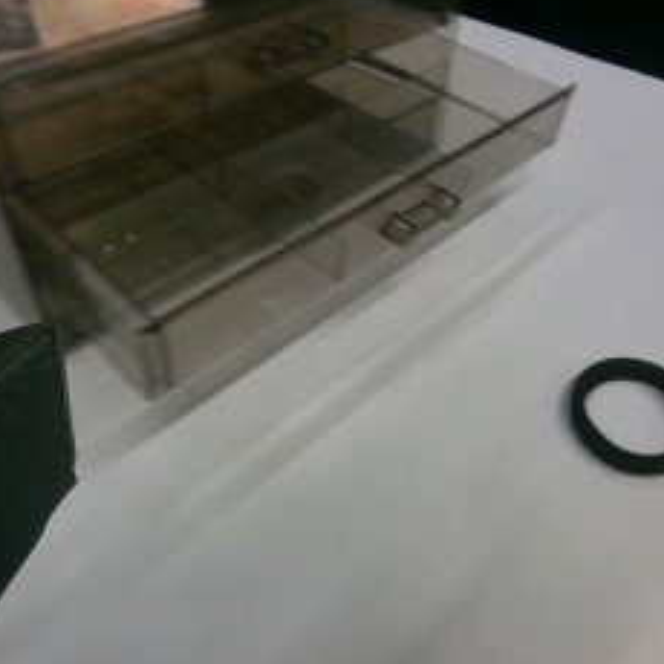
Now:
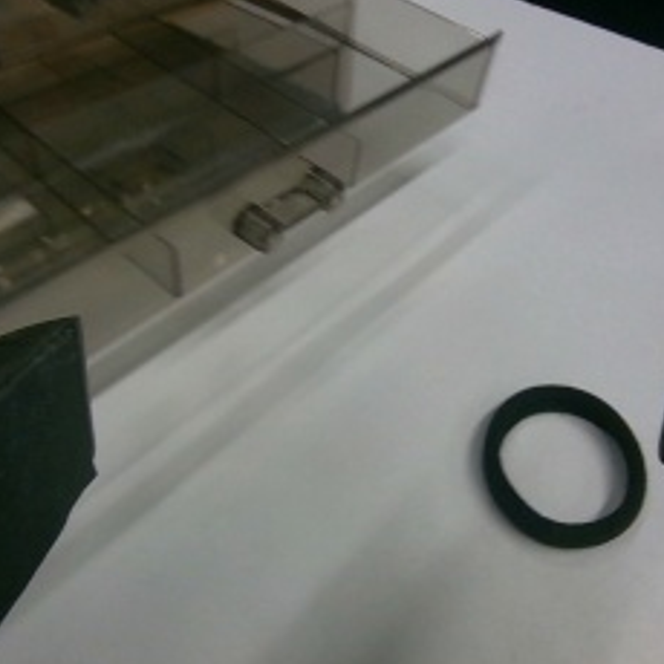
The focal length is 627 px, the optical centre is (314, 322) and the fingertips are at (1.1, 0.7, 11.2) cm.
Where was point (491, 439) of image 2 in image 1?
[577, 394]
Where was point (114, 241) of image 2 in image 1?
[284, 240]
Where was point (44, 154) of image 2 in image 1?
[233, 177]
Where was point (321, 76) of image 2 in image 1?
[419, 122]
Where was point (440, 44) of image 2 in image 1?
[525, 95]
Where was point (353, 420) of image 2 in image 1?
[465, 380]
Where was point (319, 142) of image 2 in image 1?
[440, 169]
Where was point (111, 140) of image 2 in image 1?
[273, 168]
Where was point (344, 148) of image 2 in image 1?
[457, 174]
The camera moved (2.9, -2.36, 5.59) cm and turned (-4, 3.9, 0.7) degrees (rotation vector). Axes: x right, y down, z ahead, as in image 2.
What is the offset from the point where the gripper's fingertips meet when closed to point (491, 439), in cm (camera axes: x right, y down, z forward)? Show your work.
Match in image 1: (577, 394)
Lens distortion: small
Without the rotation = (577, 394) rotated by (4, -3.9, -0.7) degrees = (527, 346)
Shift in y = 346 - 439 = -93 px
Pixels from centre = 346 - 322 = 24 px
Depth = (focal length · move down - pixels from centre · move ahead) / shift = (627 · (-2.36) - 24 · 5.59) / (-93) = (-1479.72 - 134.16) / (-93) = -1613.88 / (-93) = 17.4 cm
Right of the camera = (x - centre x) · depth / focal length = (491 - 314) · 17.4 / 627 = 4.9 cm
Down from the camera = (y - centre y) · depth / focal length = (439 - 322) · 17.4 / 627 = 3.2 cm
Offset = (right, down, depth) - fingertips = (4.9, 3.2, 17.4) - (1.1, 0.7, 11.2) = (3.8, 2.5, 6.2) cm
Between the fingers? no
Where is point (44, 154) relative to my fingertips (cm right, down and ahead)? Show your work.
Match in image 1: (233, 177)
Lens distortion: small
Without the rotation = (233, 177) rotated by (4, -3.9, -0.7) degrees = (185, 129)
Shift in x = 185 - 44 = 141 px
Pixels from centre = 185 - 314 = -129 px
Depth = (focal length · move right - pixels from centre · move ahead) / shift = (627 · 2.9 - (-129) · 5.59) / 141 = (1818.3 - (-721.11)) / 141 = 2539.41 / 141 = 18.0 cm
Right of the camera = (x - centre x) · depth / focal length = (44 - 314) · 18.0 / 627 = -7.8 cm
Down from the camera = (y - centre y) · depth / focal length = (154 - 322) · 18.0 / 627 = -4.8 cm
Offset = (right, down, depth) - fingertips = (-7.8, -4.8, 18.0) - (1.1, 0.7, 11.2) = (-8.9, -5.5, 6.8) cm
Between the fingers? no
